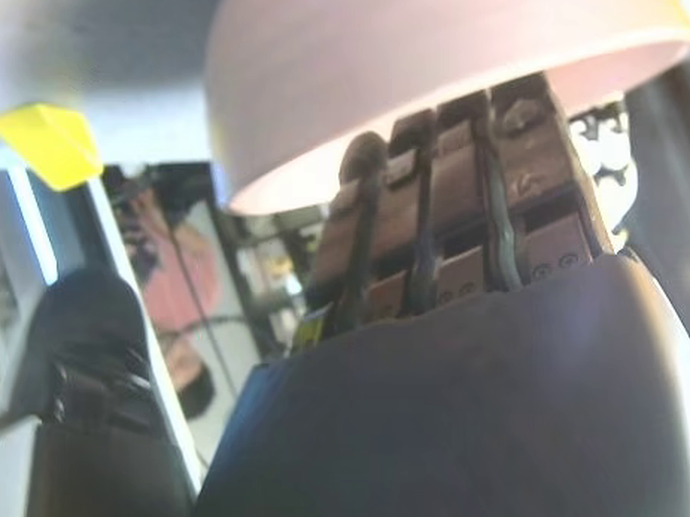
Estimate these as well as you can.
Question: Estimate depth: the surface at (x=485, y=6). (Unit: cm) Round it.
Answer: Roughly 9 cm from the viewpoint.

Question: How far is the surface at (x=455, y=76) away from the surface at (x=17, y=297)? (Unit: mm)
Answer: About 473 mm.

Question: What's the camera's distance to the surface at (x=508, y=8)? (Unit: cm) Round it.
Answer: I'd estimate 9 cm.

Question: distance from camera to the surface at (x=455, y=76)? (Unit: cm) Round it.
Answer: Estimated at 9 cm.

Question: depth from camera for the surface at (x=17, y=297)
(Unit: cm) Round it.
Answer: Depth: 44 cm.

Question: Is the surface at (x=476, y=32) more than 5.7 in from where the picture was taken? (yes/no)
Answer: no

